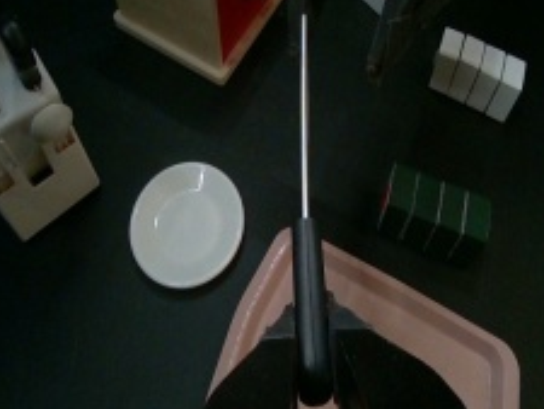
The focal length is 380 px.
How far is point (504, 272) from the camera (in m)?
0.340
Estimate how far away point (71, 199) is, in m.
0.331
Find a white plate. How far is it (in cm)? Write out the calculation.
Position in the image: (187, 226)
Opposite edges: (131, 225), (242, 225)
Span in the image = 242 - 131 = 111 px
True span: about 9.6 cm
Depth = focal length * true span / span in the image = 380 * 9.6 / 111 = 32.9 cm
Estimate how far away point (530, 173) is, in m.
0.383
